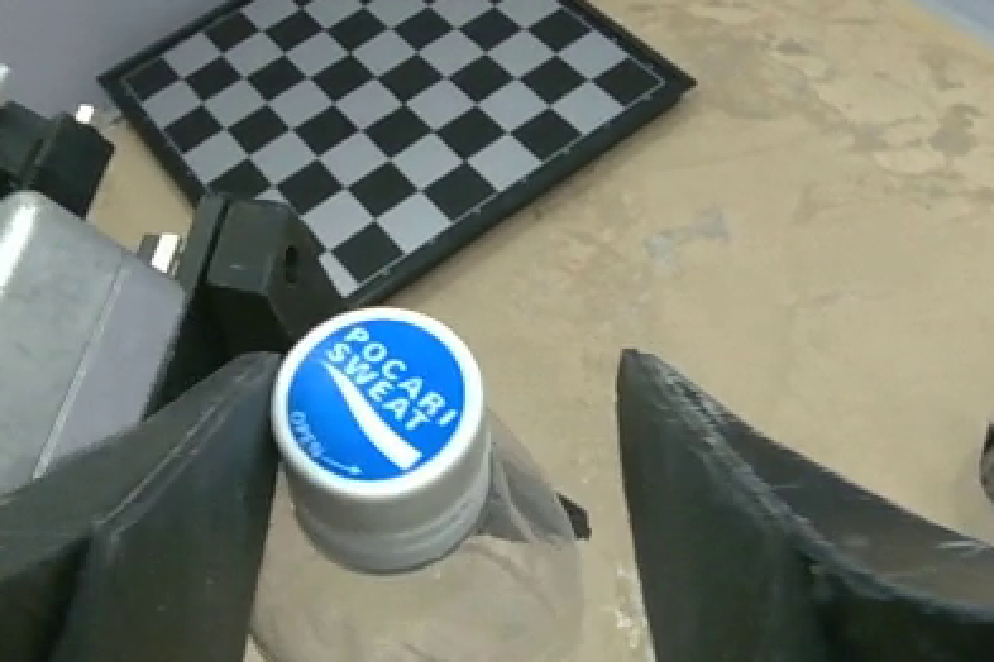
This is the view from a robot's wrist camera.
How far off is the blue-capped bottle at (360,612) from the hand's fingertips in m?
0.049 m
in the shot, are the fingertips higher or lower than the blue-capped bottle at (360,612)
higher
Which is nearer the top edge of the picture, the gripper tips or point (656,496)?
the gripper tips
